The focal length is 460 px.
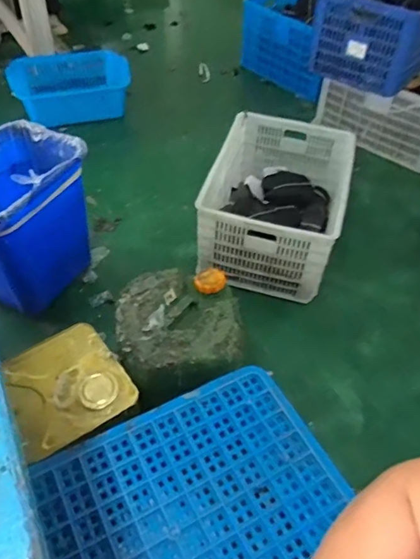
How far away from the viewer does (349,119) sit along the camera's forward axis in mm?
2179

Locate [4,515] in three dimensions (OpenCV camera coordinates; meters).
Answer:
(-0.167, 0.193, 0.377)

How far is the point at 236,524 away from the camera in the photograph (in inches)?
30.30

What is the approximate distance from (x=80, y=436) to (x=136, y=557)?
24.0 centimetres

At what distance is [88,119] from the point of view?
2.249 meters

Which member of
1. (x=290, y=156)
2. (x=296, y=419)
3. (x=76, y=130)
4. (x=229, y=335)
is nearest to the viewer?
(x=296, y=419)

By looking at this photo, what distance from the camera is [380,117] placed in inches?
80.18

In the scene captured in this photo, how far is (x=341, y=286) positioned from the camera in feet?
4.853

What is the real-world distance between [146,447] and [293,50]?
231.3 centimetres

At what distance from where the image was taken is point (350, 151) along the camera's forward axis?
1.682 meters

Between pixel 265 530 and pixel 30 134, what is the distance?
1209 millimetres

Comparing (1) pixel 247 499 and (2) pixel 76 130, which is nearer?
(1) pixel 247 499

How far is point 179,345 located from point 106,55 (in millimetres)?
1867

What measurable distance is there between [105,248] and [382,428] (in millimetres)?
1052

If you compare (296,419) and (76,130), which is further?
(76,130)

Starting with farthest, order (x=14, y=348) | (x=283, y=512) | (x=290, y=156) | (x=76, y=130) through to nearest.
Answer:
1. (x=76, y=130)
2. (x=290, y=156)
3. (x=14, y=348)
4. (x=283, y=512)

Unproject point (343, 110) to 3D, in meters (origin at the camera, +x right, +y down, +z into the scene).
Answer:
(0.619, -0.785, 2.169)

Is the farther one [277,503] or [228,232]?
[228,232]

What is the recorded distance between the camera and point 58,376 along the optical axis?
3.135ft

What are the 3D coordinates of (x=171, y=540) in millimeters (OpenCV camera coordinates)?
(-63, 422, 744)

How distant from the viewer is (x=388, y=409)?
126.4 cm

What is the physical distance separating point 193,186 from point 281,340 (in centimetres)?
77.0

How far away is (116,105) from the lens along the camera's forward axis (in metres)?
2.287
